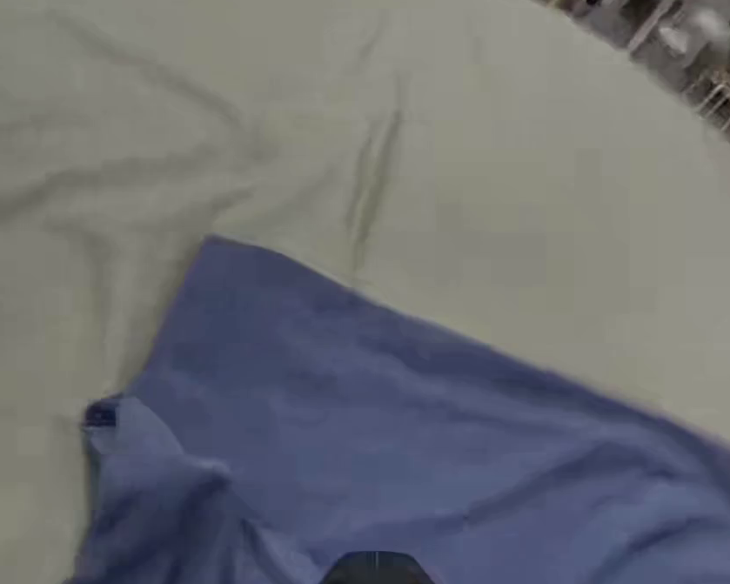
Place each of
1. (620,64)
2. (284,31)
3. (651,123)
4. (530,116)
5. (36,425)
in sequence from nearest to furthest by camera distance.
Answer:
(36,425) → (284,31) → (530,116) → (651,123) → (620,64)

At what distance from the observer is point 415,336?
0.271 meters

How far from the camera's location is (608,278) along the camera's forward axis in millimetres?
388

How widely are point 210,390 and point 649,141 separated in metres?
0.702

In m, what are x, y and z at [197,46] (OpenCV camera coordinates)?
(-0.133, -0.198, 0.353)

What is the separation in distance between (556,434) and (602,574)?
0.088m

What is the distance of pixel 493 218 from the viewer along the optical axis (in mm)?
367

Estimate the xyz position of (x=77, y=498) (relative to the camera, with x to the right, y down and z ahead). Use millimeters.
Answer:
(-119, 81, 169)

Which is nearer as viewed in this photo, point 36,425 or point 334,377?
point 36,425

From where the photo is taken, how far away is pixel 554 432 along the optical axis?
10.50 inches

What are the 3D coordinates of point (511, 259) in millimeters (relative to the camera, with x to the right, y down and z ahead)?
(105, -24, 348)

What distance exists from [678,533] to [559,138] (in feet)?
1.325

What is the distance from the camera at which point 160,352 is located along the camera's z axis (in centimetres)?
21.7

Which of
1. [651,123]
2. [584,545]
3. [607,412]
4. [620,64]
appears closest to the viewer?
[584,545]

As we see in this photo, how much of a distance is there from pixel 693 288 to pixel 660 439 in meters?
0.240

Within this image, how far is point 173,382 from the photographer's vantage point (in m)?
0.212

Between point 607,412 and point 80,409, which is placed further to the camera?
point 607,412

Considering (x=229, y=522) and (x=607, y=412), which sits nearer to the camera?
(x=229, y=522)

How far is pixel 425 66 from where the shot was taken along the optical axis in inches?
18.29

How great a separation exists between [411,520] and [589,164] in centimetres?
45.3

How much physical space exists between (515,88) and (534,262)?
0.897 feet

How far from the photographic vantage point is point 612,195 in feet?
1.564

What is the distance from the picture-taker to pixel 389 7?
20.60 inches
